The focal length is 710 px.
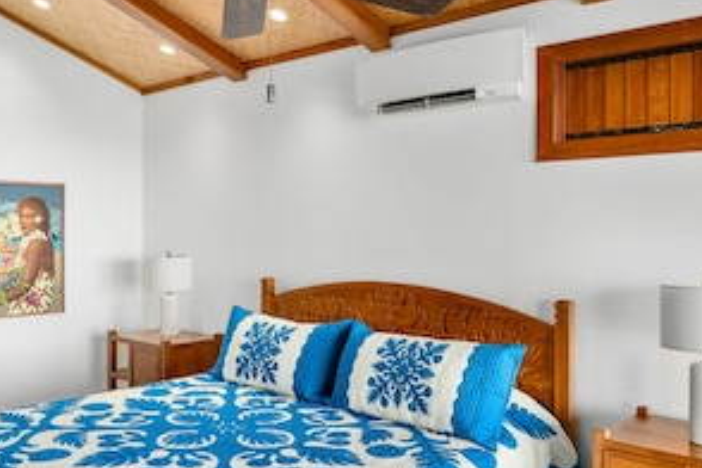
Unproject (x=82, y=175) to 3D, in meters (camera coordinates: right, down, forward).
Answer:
(-1.96, -0.42, 5.00)

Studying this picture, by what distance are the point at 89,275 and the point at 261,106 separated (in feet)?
5.95

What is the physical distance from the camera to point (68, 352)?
16.2ft

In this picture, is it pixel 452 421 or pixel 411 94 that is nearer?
pixel 452 421

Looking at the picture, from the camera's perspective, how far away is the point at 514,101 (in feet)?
11.4

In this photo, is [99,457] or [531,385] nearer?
[99,457]

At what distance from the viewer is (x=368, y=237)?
159 inches

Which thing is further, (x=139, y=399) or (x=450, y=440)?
(x=139, y=399)

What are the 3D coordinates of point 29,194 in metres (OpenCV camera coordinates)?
(-2.20, -0.27, 4.67)

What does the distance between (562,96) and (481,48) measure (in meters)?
0.45

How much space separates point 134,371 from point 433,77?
277 cm

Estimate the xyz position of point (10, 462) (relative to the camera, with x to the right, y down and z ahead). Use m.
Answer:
(-1.20, 0.80, 2.39)

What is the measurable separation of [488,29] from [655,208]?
120cm

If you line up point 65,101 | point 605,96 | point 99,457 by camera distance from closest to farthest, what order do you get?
point 99,457 → point 605,96 → point 65,101

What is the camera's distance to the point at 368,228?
4034 mm

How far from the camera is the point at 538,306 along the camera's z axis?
11.1 feet

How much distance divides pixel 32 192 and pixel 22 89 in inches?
27.3

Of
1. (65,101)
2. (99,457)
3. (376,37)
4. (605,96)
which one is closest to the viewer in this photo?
(99,457)

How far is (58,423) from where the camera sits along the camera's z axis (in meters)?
2.83

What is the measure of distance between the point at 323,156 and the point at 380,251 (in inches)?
28.2

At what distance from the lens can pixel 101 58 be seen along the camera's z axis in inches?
196

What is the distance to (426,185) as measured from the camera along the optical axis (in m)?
3.78

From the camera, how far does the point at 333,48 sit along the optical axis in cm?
419
